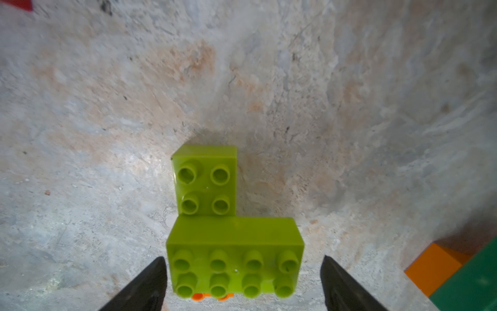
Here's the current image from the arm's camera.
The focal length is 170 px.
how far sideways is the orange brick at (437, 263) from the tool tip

Close to 14.1 cm to the right.

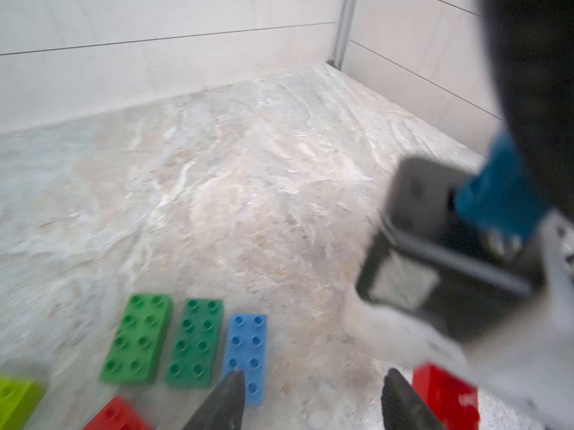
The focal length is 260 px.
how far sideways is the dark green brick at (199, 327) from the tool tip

Close to 9.2 cm to the left.

